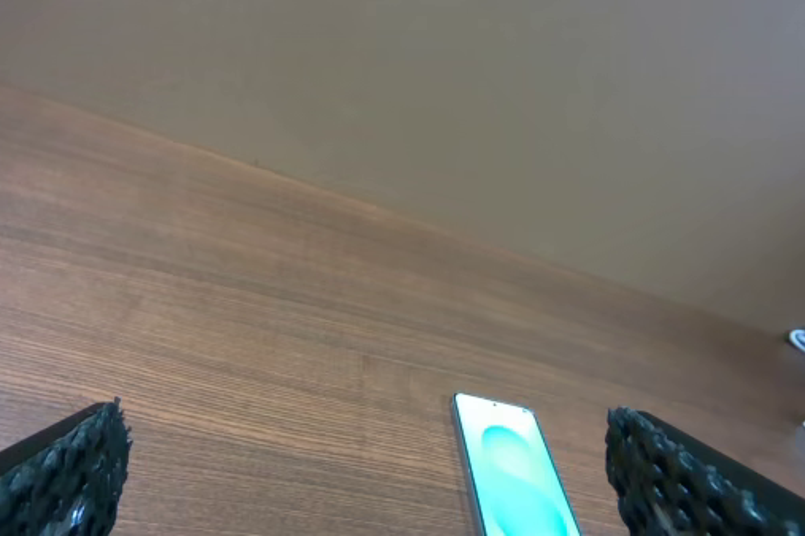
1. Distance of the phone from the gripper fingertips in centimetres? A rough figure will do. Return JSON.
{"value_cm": 27}
